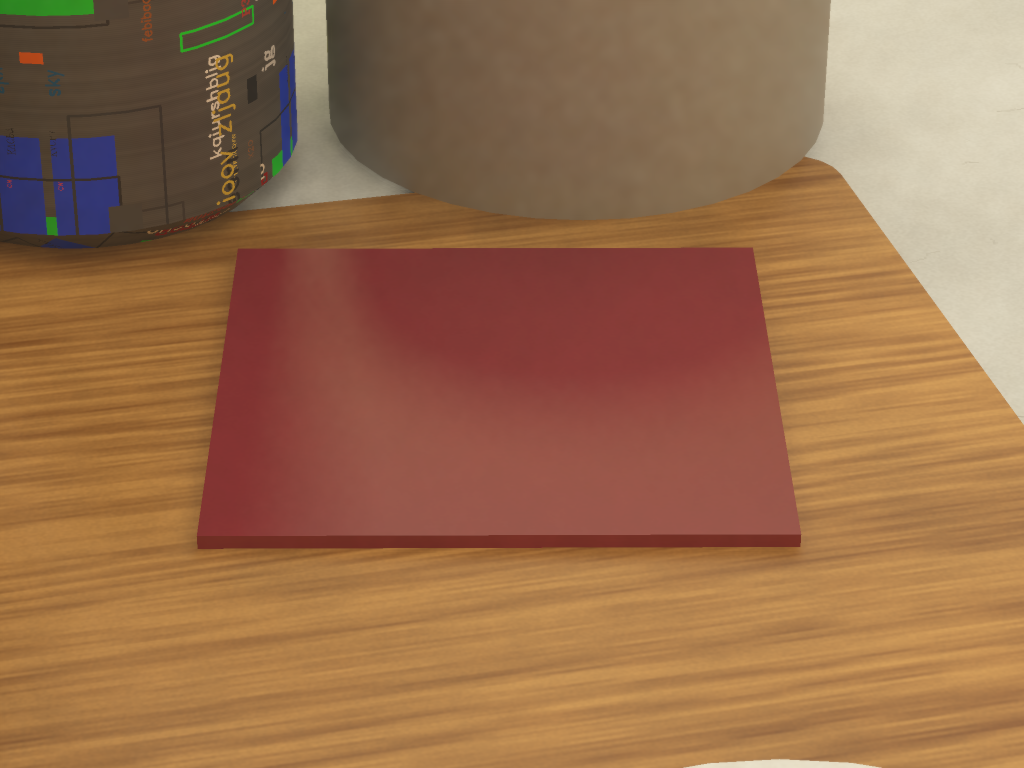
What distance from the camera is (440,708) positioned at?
435 millimetres

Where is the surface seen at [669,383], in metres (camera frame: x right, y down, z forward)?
(0.027, 0.000, 0.510)

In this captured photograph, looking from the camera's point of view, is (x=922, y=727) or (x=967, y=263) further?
(x=967, y=263)

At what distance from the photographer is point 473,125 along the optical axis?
561 mm

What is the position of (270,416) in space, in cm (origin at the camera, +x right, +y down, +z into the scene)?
(-4.0, 0.5, 50.0)

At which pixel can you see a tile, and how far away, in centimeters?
(497, 402), 50.4 centimeters

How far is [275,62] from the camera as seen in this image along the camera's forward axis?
558 mm

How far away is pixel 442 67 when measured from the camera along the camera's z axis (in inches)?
21.95

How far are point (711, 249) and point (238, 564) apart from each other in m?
0.13

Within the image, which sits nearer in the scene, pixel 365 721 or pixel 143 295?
pixel 365 721

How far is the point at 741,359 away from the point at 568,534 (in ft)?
0.21

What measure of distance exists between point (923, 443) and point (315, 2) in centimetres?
21.4

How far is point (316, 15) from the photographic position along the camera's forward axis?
649 millimetres

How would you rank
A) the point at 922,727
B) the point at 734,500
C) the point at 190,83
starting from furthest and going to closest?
the point at 190,83 > the point at 734,500 > the point at 922,727

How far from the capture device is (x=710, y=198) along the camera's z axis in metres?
0.57

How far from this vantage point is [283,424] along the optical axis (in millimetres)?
498

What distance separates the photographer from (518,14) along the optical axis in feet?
1.79

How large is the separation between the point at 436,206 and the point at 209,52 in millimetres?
57
